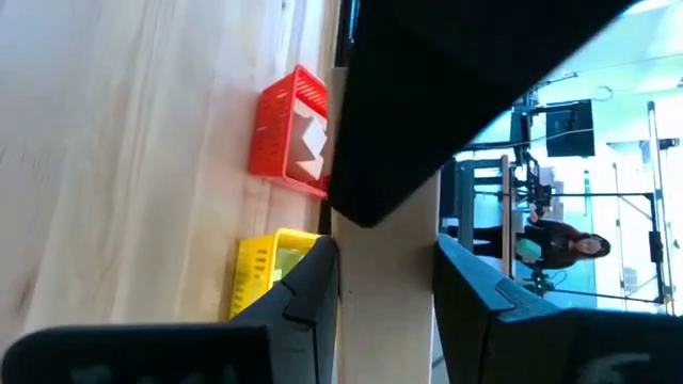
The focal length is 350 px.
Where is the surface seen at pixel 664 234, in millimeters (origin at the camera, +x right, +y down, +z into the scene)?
(2885, 368, 3110)

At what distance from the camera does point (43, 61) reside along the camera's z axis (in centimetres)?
20.0

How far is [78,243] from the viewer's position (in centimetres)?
21.3

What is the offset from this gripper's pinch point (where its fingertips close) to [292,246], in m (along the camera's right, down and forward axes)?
(-0.065, 0.036, 0.242)

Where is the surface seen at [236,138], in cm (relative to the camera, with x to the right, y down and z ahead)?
(-10.5, -5.3, 32.9)

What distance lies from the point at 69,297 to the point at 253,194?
169mm

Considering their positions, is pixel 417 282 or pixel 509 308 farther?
pixel 417 282

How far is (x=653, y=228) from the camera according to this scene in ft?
10.192

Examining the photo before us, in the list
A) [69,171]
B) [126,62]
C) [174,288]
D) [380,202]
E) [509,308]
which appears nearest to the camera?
[509,308]

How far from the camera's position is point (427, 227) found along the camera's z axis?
3.73 inches

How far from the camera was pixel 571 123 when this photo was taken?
9.564 feet

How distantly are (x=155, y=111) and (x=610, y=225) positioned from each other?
13.041ft

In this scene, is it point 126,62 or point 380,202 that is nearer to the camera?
point 380,202

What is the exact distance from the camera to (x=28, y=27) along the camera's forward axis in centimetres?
19.4

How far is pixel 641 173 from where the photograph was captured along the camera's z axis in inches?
127.02

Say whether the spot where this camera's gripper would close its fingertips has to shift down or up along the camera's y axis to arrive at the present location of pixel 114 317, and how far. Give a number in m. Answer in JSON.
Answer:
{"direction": "down", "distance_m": 0.065}

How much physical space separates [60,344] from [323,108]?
375 mm

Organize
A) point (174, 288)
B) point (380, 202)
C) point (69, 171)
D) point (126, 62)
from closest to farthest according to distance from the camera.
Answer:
point (380, 202), point (69, 171), point (126, 62), point (174, 288)

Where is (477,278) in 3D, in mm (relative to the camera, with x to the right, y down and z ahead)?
(28, 19, 75)

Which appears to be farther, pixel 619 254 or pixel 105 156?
pixel 619 254

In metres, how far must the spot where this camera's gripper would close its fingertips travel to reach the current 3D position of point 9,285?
0.209

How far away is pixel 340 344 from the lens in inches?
3.98

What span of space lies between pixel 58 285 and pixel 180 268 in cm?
8.1

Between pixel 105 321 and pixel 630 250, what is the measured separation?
404.0cm

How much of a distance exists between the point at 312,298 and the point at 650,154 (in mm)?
4256

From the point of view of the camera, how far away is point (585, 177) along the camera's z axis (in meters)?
3.312

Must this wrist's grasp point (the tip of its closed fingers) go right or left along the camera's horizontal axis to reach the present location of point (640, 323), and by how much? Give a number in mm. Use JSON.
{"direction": "right", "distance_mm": 21}
